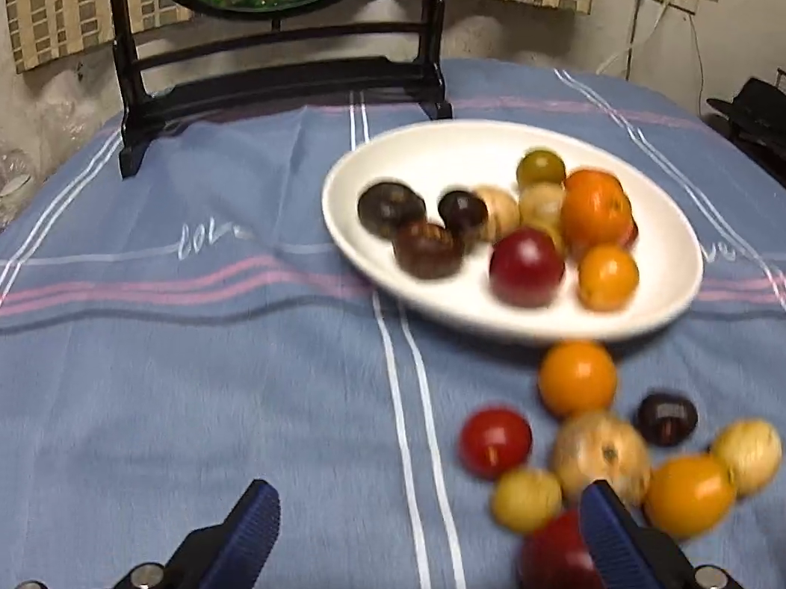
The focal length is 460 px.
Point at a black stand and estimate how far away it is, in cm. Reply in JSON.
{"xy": [417, 78], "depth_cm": 45.5}
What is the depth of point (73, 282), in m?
0.249
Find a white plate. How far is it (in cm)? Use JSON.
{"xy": [437, 155], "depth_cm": 34.8}
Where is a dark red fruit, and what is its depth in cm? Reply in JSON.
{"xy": [495, 439], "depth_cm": 17.9}
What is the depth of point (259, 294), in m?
0.245
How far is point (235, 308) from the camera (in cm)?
24.5
